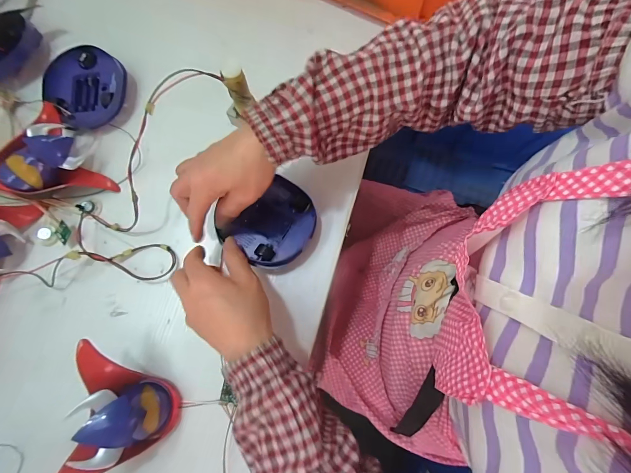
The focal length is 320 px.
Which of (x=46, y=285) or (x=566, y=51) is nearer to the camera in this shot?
(x=566, y=51)

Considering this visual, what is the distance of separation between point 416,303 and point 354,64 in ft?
0.836

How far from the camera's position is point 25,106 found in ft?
1.396

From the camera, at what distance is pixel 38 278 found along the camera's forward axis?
37.9cm

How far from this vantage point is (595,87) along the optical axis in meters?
0.220

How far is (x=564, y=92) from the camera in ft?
0.769

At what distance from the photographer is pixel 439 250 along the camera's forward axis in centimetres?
39.6

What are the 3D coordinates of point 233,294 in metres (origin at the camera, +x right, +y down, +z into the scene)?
(-0.071, 0.051, 0.281)

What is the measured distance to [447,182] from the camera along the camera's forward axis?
789 millimetres

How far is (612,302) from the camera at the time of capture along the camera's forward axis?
174mm

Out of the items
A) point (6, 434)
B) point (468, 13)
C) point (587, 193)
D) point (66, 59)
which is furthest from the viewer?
point (66, 59)

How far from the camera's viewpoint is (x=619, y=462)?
14.2cm

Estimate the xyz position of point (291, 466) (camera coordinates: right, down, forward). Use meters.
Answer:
(-0.018, 0.169, 0.237)

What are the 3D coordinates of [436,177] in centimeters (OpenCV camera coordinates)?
(29.4, -14.4, 78.7)

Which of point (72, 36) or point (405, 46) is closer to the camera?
point (405, 46)

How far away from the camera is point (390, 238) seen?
56.2 centimetres

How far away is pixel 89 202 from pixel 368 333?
421 millimetres

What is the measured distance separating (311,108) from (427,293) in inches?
9.24

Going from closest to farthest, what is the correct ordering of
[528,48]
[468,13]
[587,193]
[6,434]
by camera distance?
[587,193]
[528,48]
[468,13]
[6,434]

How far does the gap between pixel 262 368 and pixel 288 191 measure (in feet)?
0.656

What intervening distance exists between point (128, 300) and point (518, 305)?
1.273ft

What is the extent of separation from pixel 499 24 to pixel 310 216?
239 millimetres

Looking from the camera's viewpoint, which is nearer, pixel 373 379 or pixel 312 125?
pixel 312 125
